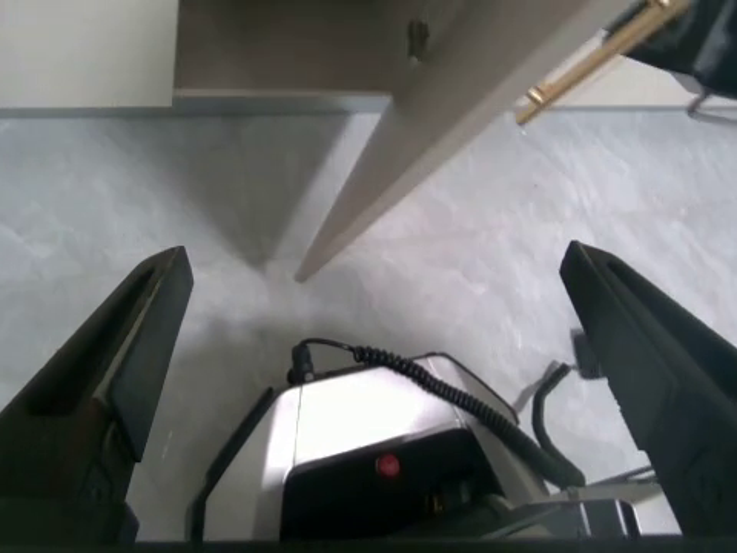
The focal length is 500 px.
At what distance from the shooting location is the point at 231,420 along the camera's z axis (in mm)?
774

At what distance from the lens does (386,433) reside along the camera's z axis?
618 millimetres

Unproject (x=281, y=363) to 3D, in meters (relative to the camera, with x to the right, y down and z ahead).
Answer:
(-0.145, 0.145, 0.826)

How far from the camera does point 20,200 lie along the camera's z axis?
726mm

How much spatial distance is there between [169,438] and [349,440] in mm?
310

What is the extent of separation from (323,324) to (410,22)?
52.9cm

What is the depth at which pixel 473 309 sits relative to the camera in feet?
3.360

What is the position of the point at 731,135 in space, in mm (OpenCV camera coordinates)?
(1106, -428, 1566)

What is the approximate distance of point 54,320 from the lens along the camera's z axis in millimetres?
705

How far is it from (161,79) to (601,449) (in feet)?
3.631

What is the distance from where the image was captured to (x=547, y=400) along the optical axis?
1052mm

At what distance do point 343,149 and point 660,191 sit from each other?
91.5 centimetres

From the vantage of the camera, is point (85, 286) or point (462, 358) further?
point (462, 358)

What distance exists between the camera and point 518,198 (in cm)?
114.5

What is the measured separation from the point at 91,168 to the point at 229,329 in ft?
1.115

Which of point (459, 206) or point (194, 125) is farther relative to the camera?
point (459, 206)

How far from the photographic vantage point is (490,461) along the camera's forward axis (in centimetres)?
66.7

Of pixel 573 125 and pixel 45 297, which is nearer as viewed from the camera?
pixel 45 297

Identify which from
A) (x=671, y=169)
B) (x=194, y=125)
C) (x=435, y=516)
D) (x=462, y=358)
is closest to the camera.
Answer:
(x=435, y=516)

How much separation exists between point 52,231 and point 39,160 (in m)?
0.116

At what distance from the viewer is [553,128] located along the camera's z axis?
124.2 centimetres

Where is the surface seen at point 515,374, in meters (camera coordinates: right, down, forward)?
(0.298, 0.199, 1.029)

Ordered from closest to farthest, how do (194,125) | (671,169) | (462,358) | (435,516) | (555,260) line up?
(435,516), (194,125), (462,358), (555,260), (671,169)
